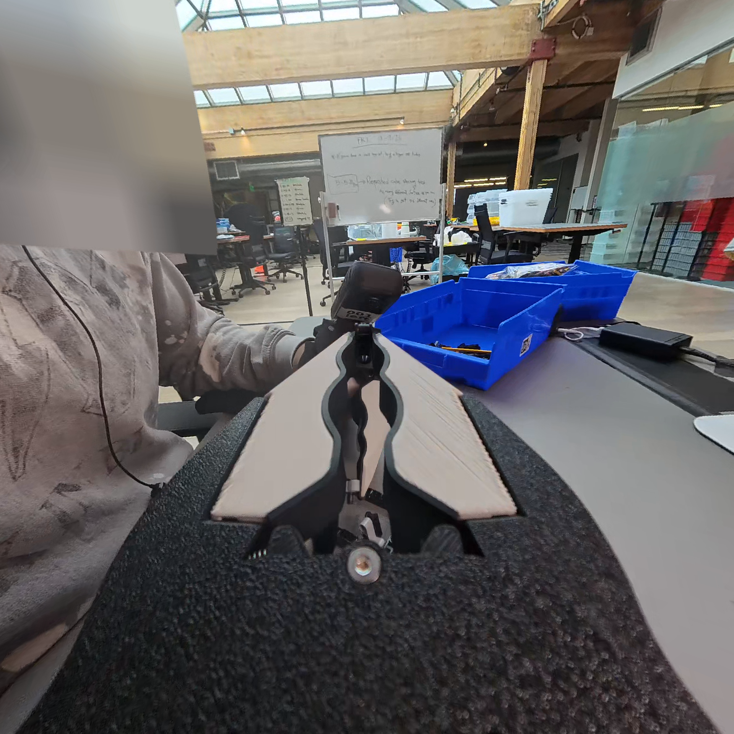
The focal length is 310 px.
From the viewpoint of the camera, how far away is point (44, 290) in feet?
0.700

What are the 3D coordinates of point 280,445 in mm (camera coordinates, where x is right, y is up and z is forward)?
(-22, -20, 79)

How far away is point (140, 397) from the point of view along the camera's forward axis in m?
0.285

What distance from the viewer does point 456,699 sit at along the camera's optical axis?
0.127 ft

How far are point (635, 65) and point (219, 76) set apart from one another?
5.827 m

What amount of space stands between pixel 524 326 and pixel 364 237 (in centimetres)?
287.9

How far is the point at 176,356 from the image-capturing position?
416 mm

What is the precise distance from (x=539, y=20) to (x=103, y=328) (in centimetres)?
660.8

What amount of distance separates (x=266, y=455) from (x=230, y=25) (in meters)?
7.647

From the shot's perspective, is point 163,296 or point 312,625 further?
point 163,296

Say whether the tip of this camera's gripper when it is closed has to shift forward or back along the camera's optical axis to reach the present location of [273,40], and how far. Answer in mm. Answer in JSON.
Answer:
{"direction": "forward", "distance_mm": 4102}

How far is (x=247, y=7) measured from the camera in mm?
4785

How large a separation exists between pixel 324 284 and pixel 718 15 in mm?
5262

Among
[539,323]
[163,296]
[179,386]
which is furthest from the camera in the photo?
[539,323]

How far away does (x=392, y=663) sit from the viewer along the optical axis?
0.136ft

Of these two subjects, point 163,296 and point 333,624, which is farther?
point 163,296

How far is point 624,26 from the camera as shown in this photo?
419.9cm

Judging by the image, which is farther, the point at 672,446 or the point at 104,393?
the point at 672,446

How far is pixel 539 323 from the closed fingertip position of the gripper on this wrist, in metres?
0.462

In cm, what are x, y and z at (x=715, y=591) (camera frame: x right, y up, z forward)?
(22.0, -14.2, 19.4)

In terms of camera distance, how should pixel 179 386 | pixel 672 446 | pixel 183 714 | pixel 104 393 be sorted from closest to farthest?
pixel 183 714, pixel 104 393, pixel 672 446, pixel 179 386

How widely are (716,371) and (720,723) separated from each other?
477 millimetres

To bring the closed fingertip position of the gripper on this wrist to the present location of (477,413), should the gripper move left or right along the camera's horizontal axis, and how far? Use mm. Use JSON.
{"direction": "right", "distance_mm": 32}

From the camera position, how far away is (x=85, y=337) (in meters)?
0.234

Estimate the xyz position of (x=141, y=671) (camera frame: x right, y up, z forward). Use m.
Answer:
(-0.030, -0.040, 0.041)

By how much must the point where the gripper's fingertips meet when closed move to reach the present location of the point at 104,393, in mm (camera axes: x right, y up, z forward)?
(-207, -36, 90)

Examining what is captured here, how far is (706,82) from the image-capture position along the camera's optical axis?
352.8cm
